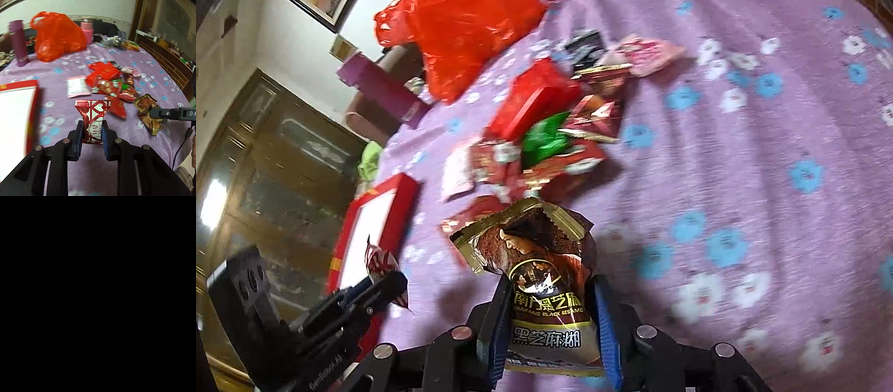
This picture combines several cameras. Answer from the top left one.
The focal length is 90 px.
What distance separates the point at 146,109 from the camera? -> It's about 17.3 centimetres away.
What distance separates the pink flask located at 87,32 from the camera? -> It's about 44.2 centimetres away.
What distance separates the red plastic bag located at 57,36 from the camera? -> It's about 29.6 centimetres away.
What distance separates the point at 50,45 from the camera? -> It's about 29.5 centimetres away.
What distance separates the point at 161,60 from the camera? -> It's about 88.9 centimetres away.
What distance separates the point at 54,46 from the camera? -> It's about 31.0 centimetres away.
